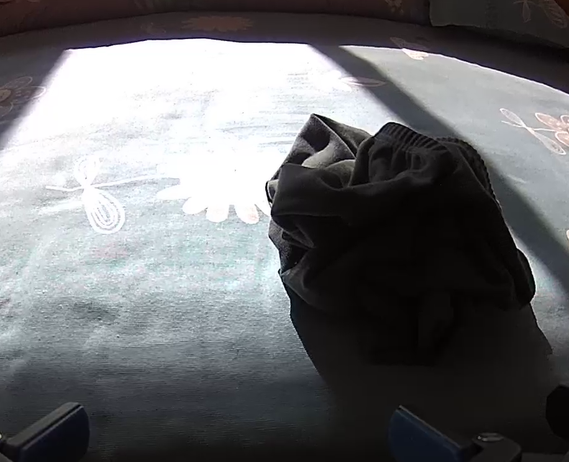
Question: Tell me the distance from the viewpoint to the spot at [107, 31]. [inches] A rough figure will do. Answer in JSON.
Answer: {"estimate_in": 34}

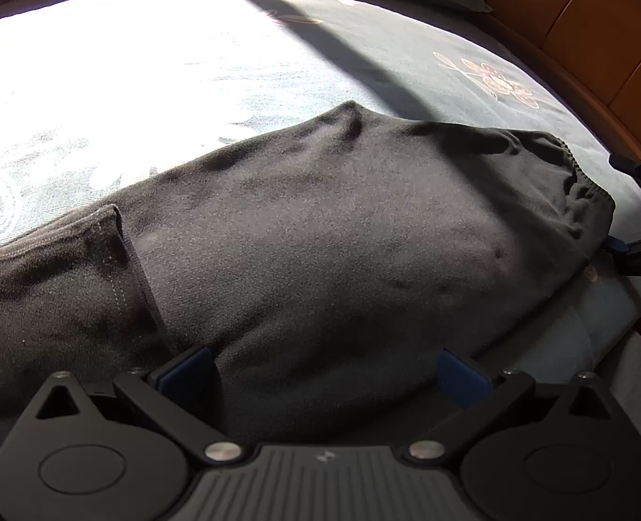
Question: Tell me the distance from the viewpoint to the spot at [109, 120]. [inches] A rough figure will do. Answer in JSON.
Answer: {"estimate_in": 9}

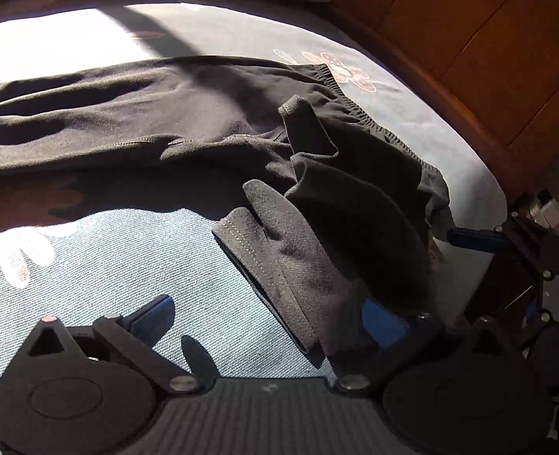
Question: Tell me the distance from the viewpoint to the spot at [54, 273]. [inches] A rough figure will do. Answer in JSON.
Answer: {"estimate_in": 5}

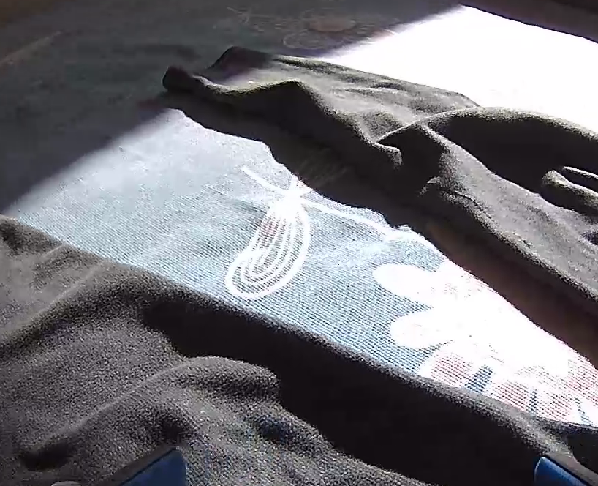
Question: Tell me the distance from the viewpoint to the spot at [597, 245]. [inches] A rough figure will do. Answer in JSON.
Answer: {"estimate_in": 10}

